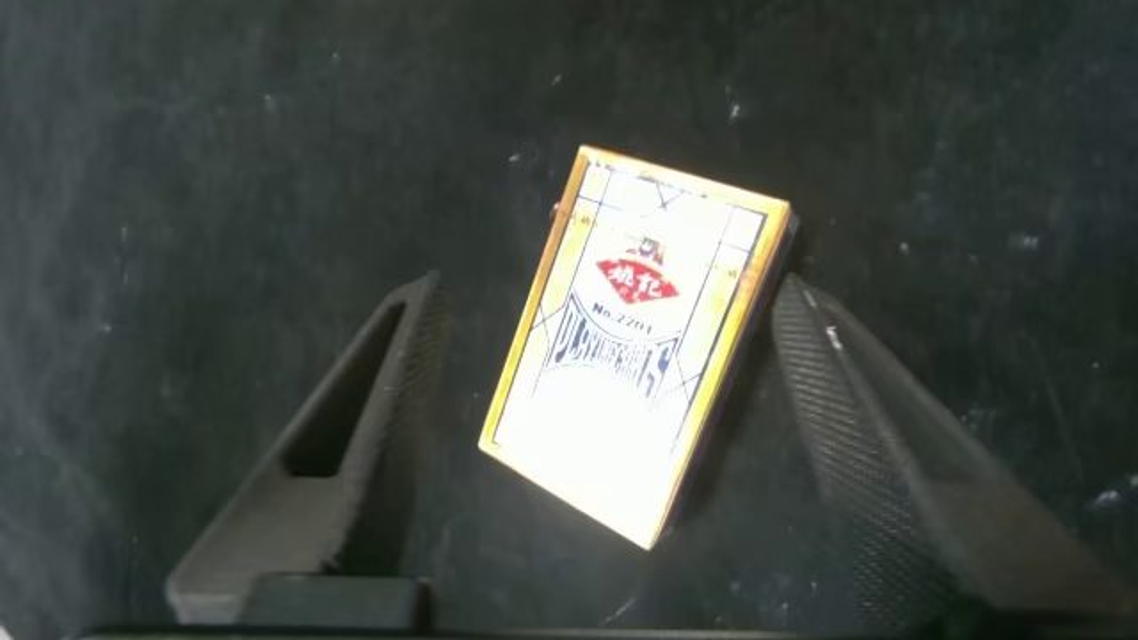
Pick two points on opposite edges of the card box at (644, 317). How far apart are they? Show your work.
Physical size ≈ 9.6 cm
Edge pixels: (578, 509), (693, 176)
Size in pixels = sqrt((693 - 578)^2 + (509 - 176)^2) = 352 px
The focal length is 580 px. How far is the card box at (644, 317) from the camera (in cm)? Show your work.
Distance from the camera = focal length * physical size / size in pixels = 580 * 9.6 / 352 = 15.8 cm
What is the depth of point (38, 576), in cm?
34.1
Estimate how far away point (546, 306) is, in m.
0.169
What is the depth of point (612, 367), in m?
0.159
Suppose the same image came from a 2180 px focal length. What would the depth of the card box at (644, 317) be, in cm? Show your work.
Distance from the camera = focal length * physical size / size in pixels = 2180 * 9.6 / 352 = 59.5 cm
